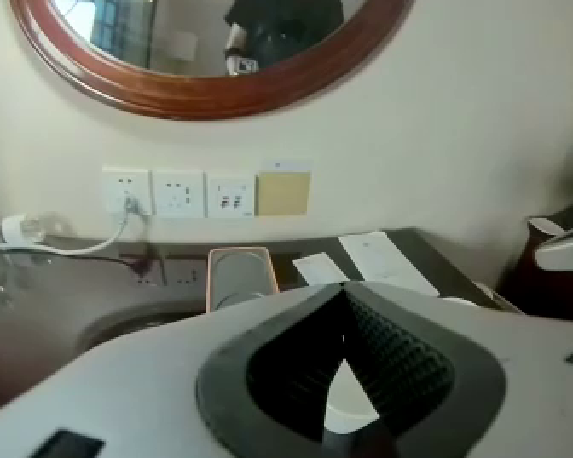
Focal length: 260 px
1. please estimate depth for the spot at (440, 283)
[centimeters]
44.8 cm
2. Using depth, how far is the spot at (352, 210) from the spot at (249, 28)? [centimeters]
41.8 cm
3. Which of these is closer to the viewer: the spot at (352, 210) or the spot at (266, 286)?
the spot at (266, 286)
